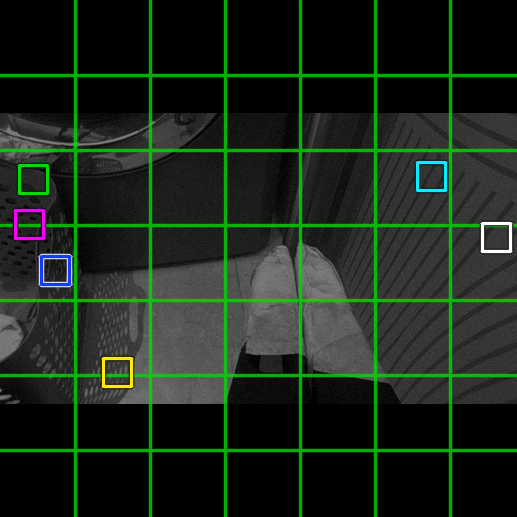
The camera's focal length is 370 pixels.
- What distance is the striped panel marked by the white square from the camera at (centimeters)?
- 17.4 cm
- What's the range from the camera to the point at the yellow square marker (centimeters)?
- 73.8 cm
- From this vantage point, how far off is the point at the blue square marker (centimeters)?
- 58.9 cm
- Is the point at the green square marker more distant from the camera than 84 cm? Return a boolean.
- False
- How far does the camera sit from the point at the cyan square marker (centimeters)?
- 22.1 cm
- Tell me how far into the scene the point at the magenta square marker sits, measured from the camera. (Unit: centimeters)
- 70.6 cm
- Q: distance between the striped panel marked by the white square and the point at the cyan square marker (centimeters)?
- 6.2 cm
